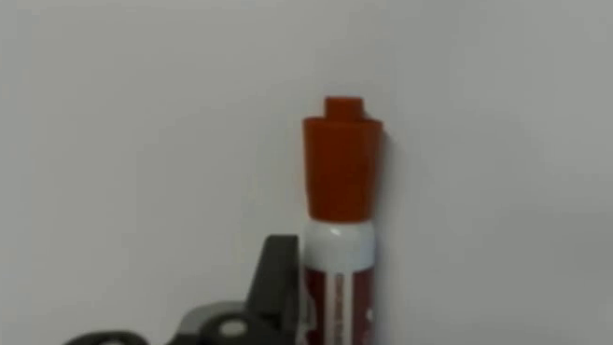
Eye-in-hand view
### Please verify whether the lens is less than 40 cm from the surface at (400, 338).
Yes.

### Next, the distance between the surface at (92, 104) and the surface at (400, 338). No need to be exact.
10 cm.

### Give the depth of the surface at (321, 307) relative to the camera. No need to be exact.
17 cm.

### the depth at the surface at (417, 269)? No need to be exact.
17 cm.

